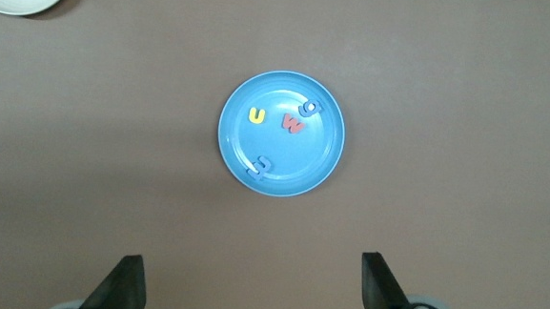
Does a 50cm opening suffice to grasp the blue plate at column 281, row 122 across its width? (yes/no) Yes
